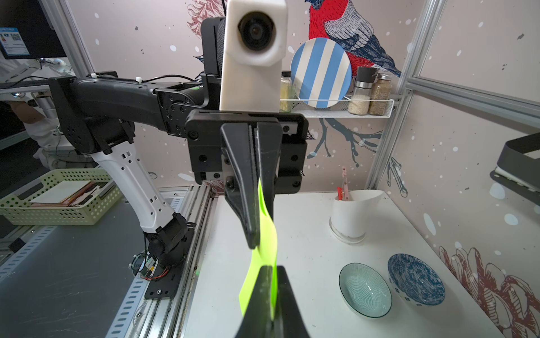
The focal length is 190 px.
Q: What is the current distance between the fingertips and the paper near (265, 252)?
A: The gap is 0.6 inches.
